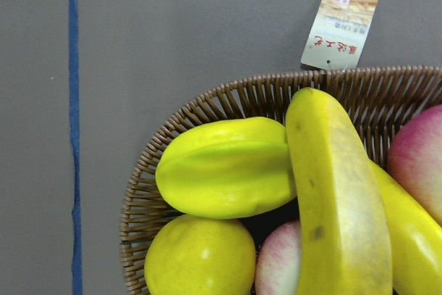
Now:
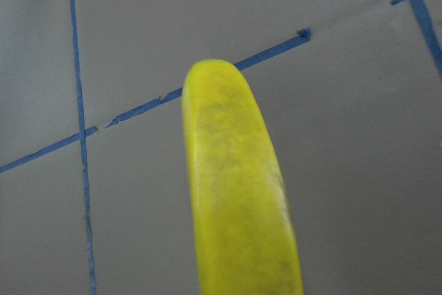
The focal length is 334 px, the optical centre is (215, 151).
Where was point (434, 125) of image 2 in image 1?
[51, 61]
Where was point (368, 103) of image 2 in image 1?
[14, 31]
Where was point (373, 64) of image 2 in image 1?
out of view
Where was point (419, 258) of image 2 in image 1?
[15, 164]
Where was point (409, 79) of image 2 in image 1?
[46, 18]
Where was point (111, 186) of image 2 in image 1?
out of view
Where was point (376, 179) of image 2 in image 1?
[3, 98]
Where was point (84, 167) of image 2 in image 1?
out of view
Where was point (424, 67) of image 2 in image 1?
[58, 10]
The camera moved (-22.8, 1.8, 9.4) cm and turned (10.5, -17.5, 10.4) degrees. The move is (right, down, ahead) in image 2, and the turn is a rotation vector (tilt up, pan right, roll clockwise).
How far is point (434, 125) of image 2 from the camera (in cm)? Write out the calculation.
In image 1: (51, 61)
Lens distortion: small
With the camera's turn undone = (51, 61) rotated by (-10.5, 17.5, -10.4) degrees = (160, 148)
Parallax in x = 160 - 434 = -274 px
Pixels from centre = 160 - 215 = -55 px
Depth = (focal length · move right - pixels from centre · move ahead) / parallax = (334 · (-22.8) - (-55) · 9.4) / (-274) = (-7615.2 - (-517)) / (-274) = -7098.2 / (-274) = 25.9 cm
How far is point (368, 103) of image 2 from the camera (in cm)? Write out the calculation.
In image 1: (14, 31)
Lens distortion: small
With the camera's turn undone = (14, 31) rotated by (-10.5, 17.5, -10.4) degrees = (129, 130)
Parallax in x = 129 - 368 = -239 px
Pixels from centre = 129 - 215 = -86 px
Depth = (focal length · move right - pixels from centre · move ahead) / parallax = (334 · (-22.8) - (-86) · 9.4) / (-239) = (-7615.2 - (-808.4)) / (-239) = -6806.8 / (-239) = 28.5 cm
